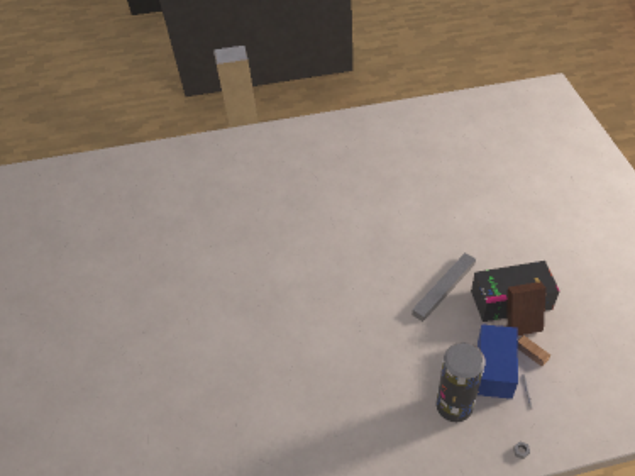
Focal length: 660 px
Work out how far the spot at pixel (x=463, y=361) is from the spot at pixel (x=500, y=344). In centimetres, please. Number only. 13.7
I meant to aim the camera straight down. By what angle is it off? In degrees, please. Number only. 42
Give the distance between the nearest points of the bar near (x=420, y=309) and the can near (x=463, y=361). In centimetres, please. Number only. 12.4
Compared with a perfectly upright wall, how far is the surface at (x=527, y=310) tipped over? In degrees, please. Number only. 23
